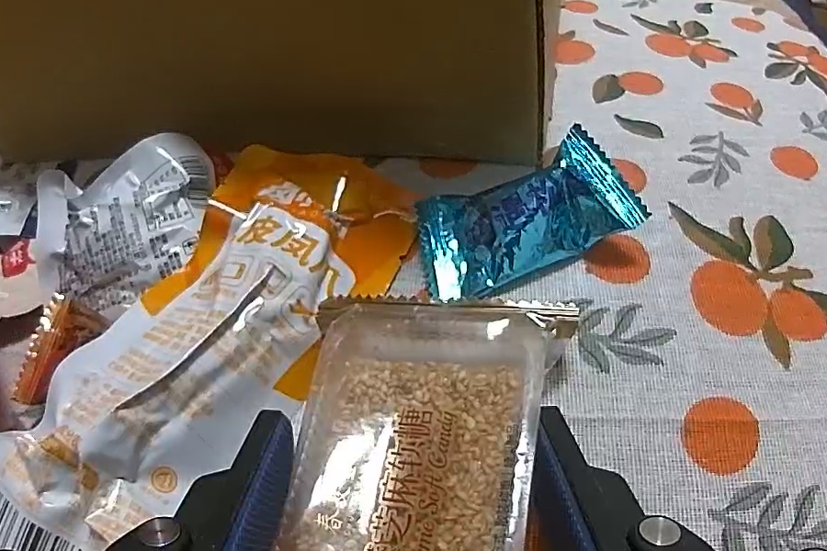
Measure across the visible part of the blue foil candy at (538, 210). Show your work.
Physical size ≈ 6.2 cm
Edge pixels: (423, 269), (616, 171)
Size in pixels = √((616 - 423)² + (269 - 171)²) = 216 px
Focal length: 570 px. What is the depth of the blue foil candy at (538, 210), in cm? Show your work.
Distance = focal length · physical size / size in pixels = 570 · 6.2 / 216 = 16.4 cm
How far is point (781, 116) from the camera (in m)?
0.193
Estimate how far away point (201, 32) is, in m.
0.175
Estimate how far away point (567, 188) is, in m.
0.152
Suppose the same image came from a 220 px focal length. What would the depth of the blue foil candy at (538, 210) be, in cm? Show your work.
Distance = focal length · physical size / size in pixels = 220 · 6.2 / 216 = 6.3 cm
